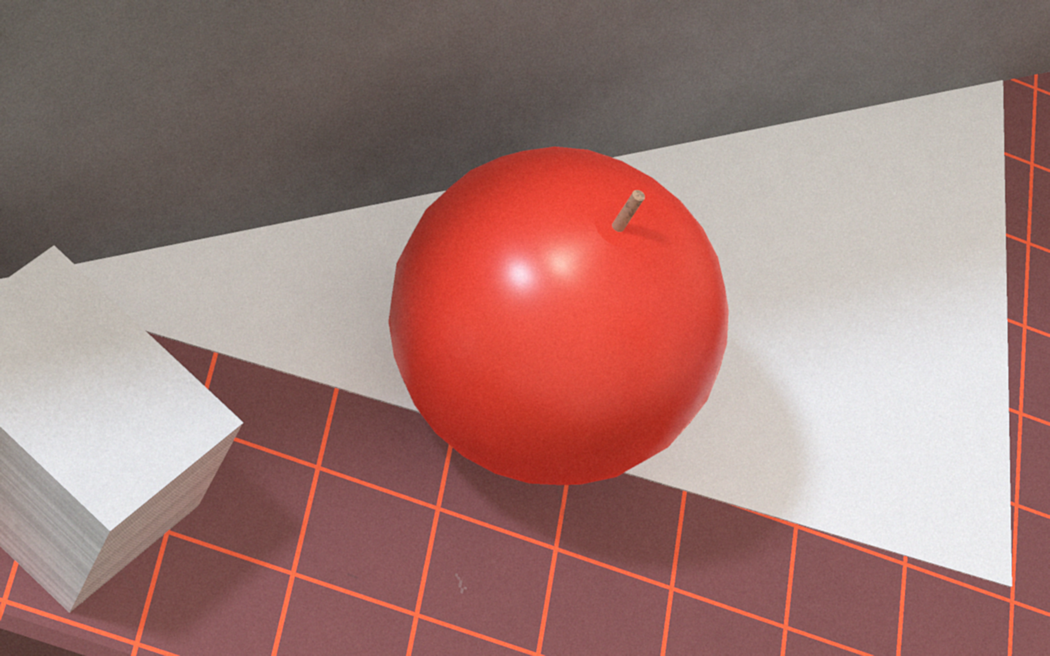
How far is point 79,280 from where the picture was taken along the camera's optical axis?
0.528 m

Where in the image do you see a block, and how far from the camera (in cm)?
(93, 431), 51.1 cm

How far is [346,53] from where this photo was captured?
0.545 m

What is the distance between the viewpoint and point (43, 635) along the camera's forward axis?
521 millimetres

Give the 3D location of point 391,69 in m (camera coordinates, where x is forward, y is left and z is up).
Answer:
(0.558, 0.026, 0.051)

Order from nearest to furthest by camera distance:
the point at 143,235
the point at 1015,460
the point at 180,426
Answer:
the point at 180,426 → the point at 143,235 → the point at 1015,460

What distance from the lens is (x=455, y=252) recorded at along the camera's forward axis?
54.0 centimetres

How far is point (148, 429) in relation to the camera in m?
0.515

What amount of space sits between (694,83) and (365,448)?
0.385 feet

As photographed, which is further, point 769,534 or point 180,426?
point 769,534

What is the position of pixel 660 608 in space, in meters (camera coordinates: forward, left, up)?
(0.573, -0.027, -0.056)

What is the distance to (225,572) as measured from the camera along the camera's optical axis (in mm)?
541

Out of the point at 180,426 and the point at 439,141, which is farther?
the point at 439,141

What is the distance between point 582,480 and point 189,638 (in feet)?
0.271

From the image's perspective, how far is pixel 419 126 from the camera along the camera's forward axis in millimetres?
583

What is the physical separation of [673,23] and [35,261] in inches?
5.84

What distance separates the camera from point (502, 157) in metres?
0.562

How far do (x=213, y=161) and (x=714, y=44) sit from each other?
119 mm
